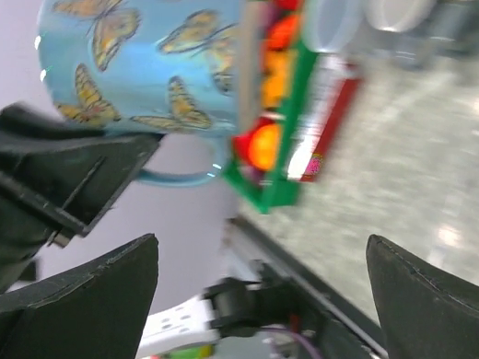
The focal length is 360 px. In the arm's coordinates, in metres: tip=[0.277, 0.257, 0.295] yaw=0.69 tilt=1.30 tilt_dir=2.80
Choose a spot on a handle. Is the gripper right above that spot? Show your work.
Handle: at (152, 178)
Going straight down, the gripper lands: right of the picture
Error right in the picture ≈ -0.137 m
Error up in the picture ≈ 0.044 m
Picture right, in the arm's axes = (cos(yaw), sin(yaw)) = (cos(0.69), sin(0.69)) = (0.771, 0.637)
Picture up, in the arm's axes = (-sin(yaw), cos(yaw)) = (-0.637, 0.771)
Move = error right · picture right + error up · picture up = -0.137 · (0.771, 0.637) + 0.044 · (-0.637, 0.771) = (-0.134, -0.053) m
Goal = tip + move = (0.277, 0.257) + (-0.134, -0.053) = (0.143, 0.204) m
Length of the move = √((-0.134)² + (-0.053)²) = 0.144 m
Lined up (within 0.02 m)? 0.144 ≥ 0.02, so no
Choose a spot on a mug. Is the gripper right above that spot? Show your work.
Mug: at (135, 58)
Going straight down, the gripper lands: right of the picture
Error right in the picture ≈ -0.061 m
Error up in the picture ≈ 0.097 m
Picture right, in the arm's axes = (cos(yaw), sin(yaw)) = (cos(0.69), sin(0.69)) = (0.771, 0.637)
Picture up, in the arm's axes = (-sin(yaw), cos(yaw)) = (-0.637, 0.771)
Move = error right · picture right + error up · picture up = -0.061 · (0.771, 0.637) + 0.097 · (-0.637, 0.771) = (-0.109, 0.036) m
Goal = tip + move = (0.277, 0.257) + (-0.109, 0.036) = (0.168, 0.293) m
Length of the move = √((-0.109)² + 0.036²) = 0.115 m
Lined up (within 0.02 m)? 0.115 ≥ 0.02, so no
